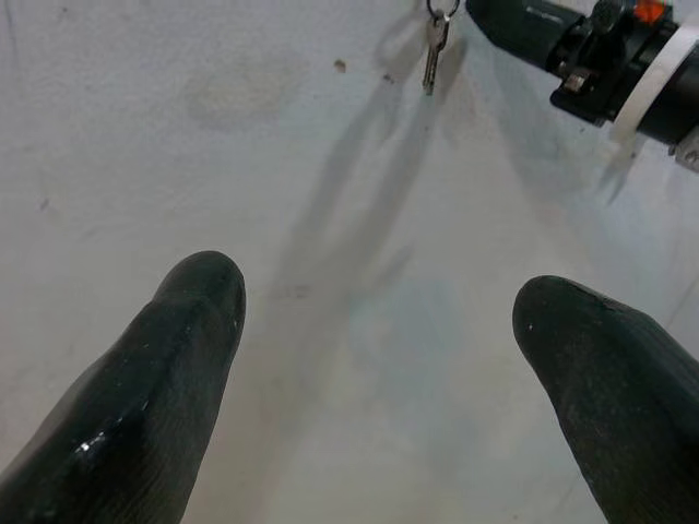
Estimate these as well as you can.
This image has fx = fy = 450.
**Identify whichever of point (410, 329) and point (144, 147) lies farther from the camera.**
Point (410, 329).

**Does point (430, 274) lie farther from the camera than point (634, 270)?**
No.

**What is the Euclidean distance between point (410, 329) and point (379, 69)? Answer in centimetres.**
~23.9cm.

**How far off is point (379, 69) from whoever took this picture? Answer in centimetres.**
~29.9cm.

